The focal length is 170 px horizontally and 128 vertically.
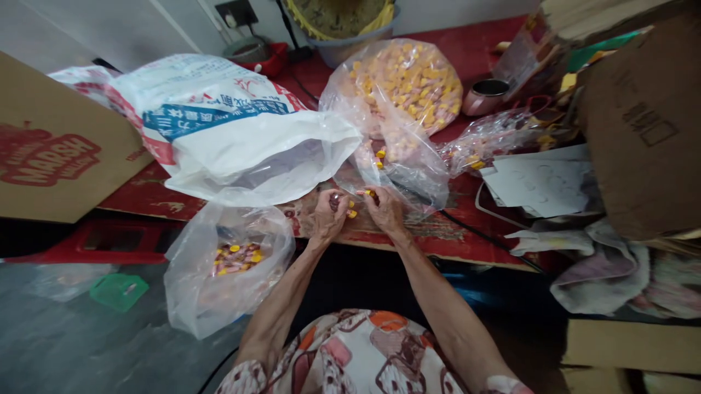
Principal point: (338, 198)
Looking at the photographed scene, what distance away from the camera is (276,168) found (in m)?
0.518

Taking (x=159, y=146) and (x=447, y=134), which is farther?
(x=447, y=134)

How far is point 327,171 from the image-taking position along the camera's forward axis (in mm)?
455

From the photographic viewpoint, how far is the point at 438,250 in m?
0.344

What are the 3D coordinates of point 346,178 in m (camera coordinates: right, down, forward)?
(0.022, -0.073, 0.462)

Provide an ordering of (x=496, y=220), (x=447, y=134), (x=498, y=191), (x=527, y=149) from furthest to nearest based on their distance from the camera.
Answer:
(x=447, y=134) → (x=527, y=149) → (x=496, y=220) → (x=498, y=191)

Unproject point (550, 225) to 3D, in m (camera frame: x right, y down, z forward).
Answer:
(0.395, 0.066, 0.318)

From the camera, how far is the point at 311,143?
51.2 centimetres

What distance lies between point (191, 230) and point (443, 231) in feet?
1.742

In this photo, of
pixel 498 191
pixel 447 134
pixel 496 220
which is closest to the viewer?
pixel 498 191

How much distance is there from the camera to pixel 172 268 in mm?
371

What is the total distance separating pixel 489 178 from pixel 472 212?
3.86 inches

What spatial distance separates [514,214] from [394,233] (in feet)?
0.823

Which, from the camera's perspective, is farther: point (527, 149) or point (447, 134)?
point (447, 134)

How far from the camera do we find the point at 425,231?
367mm

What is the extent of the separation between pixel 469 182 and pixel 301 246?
448 mm

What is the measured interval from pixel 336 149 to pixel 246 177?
284mm

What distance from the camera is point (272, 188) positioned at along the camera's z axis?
0.478 m

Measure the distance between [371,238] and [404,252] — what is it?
0.263ft

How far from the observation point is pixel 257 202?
40.7 centimetres

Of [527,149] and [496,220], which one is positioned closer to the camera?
[496,220]

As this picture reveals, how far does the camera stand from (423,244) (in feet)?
1.170

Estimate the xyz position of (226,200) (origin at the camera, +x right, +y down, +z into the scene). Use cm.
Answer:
(-25.9, 0.5, 39.3)
